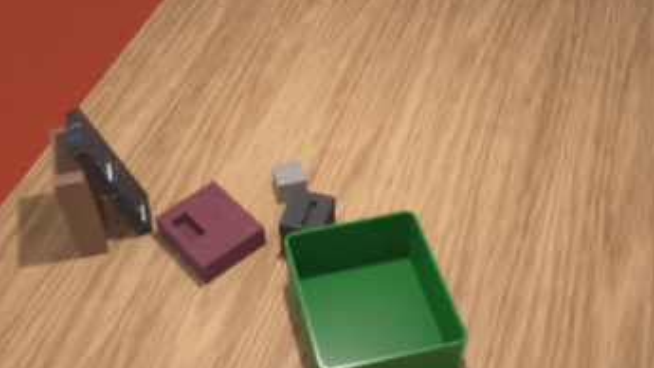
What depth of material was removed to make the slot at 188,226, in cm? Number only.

1.8

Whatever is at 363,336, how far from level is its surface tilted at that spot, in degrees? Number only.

0

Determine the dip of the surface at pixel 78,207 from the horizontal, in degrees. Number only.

90

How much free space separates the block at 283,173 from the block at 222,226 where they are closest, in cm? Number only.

5.9

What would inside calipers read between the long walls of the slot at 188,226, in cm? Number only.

2.5

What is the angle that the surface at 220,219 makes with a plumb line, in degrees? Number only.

90

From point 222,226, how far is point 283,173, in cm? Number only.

12.2

